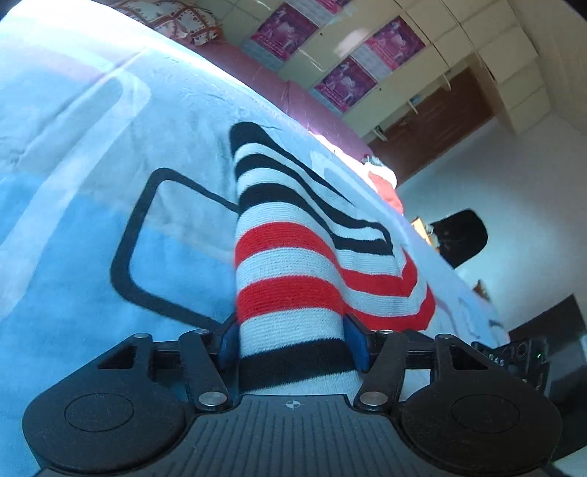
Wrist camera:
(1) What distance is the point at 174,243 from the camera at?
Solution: Approx. 0.14 m.
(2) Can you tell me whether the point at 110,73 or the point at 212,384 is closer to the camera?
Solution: The point at 212,384.
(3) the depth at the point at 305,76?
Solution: Approx. 1.97 m.
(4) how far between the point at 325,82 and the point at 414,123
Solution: Approx. 1.28 m.
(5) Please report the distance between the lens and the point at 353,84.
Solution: Approx. 2.03 m.
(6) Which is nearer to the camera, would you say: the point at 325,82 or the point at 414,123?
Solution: The point at 325,82.
